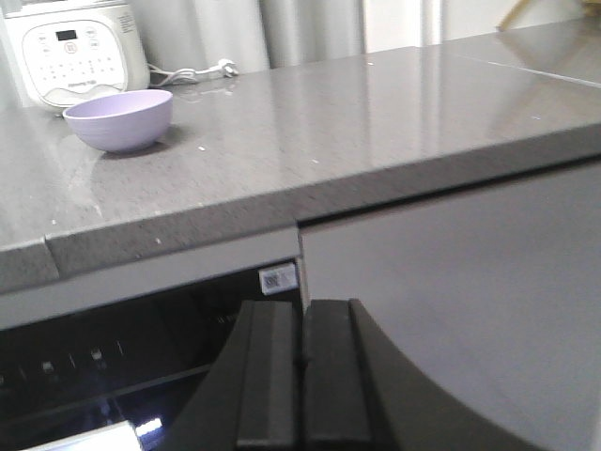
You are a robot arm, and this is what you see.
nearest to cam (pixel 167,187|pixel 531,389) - pixel 167,187
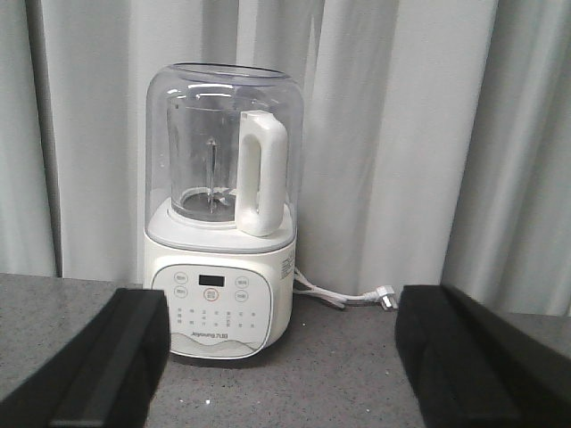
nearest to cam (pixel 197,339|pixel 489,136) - pixel 197,339
